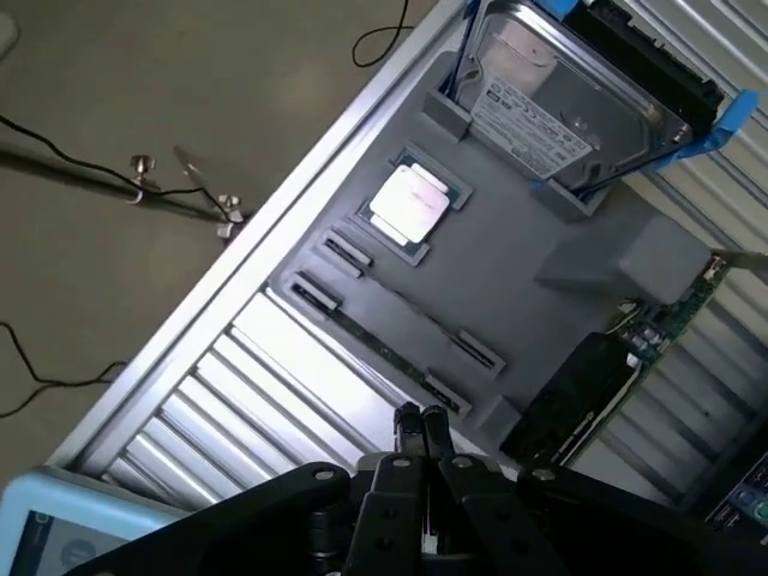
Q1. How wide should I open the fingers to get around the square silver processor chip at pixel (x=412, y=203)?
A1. 4.3 cm

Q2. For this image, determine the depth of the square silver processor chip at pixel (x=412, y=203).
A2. 30.9 cm

